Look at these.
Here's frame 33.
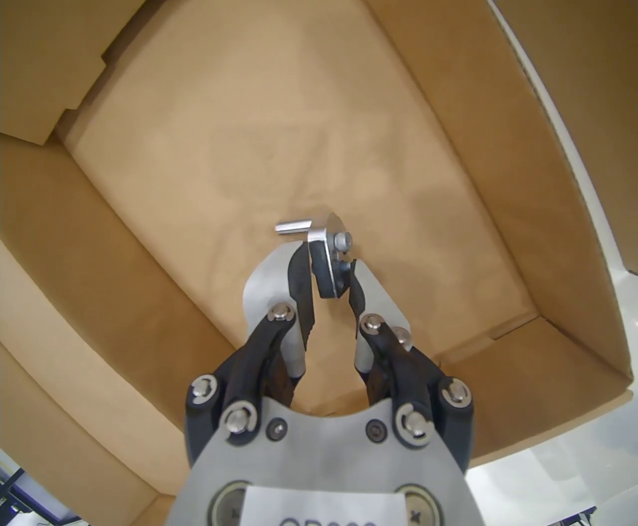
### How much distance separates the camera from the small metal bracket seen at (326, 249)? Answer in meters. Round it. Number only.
0.12

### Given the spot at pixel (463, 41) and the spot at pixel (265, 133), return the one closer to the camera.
spot at pixel (463, 41)

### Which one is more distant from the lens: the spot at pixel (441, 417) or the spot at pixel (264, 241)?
spot at pixel (264, 241)

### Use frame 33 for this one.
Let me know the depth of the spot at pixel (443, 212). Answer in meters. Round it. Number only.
0.14

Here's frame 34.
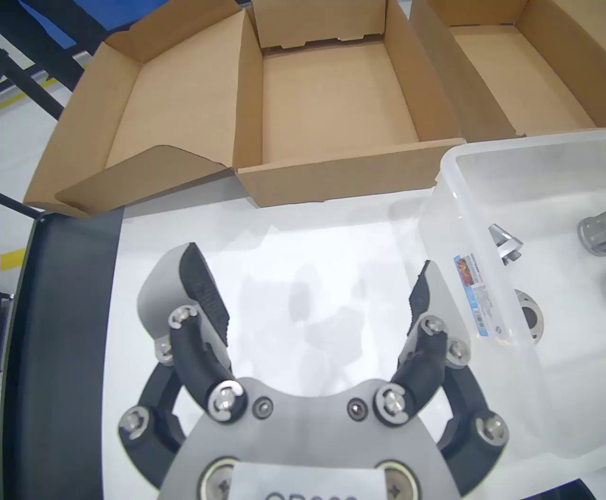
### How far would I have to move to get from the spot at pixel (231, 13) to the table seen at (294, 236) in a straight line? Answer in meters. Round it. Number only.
0.36

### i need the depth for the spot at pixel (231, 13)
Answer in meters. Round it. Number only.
0.32

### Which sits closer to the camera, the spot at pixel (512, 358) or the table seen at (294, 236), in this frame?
spot at pixel (512, 358)

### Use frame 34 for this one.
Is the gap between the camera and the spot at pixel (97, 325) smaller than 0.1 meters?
no

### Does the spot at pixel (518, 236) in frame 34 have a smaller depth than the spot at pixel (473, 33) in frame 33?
no

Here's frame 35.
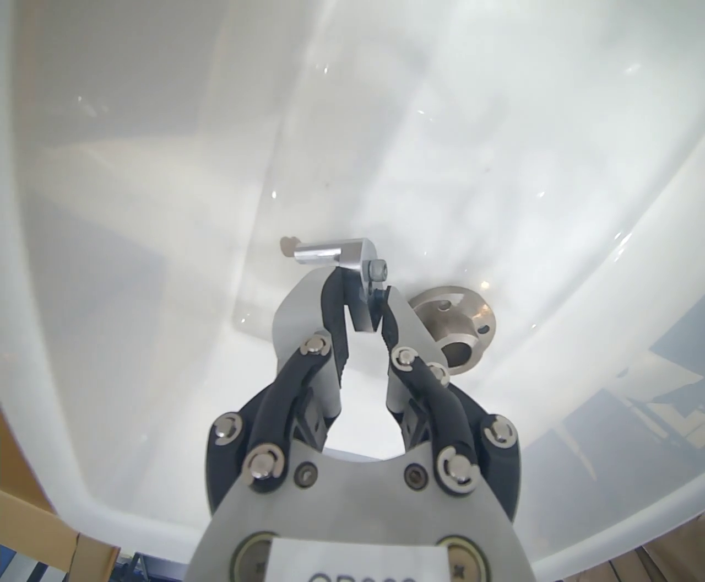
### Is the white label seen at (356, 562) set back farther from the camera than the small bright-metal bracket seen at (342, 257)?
no

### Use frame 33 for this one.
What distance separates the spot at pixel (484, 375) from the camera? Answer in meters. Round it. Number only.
0.14

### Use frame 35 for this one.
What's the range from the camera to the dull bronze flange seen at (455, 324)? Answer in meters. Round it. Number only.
0.14

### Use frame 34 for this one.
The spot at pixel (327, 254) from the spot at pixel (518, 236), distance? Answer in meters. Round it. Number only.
0.20

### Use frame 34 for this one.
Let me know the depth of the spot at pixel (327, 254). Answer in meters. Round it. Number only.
0.24

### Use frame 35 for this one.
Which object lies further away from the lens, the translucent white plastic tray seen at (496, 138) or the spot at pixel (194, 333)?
spot at pixel (194, 333)

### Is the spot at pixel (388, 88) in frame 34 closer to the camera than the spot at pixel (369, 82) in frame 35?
no

